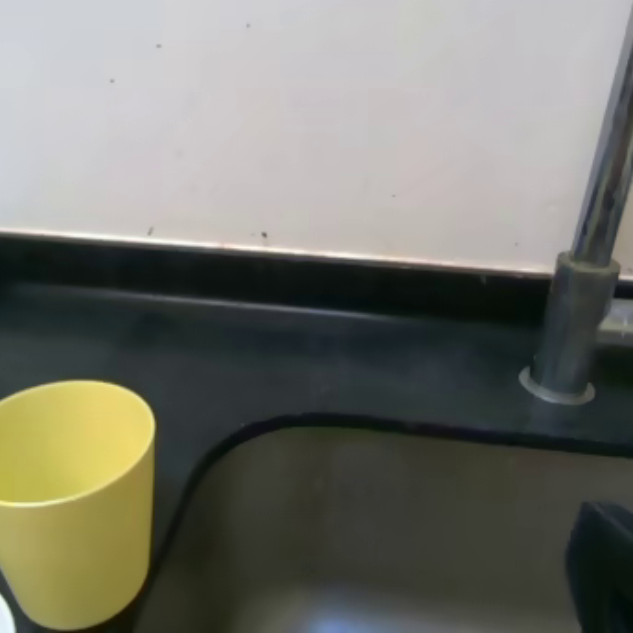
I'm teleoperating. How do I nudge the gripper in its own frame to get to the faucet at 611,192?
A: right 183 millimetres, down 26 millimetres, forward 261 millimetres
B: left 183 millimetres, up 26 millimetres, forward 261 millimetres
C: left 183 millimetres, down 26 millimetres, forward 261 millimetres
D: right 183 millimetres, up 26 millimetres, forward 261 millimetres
A
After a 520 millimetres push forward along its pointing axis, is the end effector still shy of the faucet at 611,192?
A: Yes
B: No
B
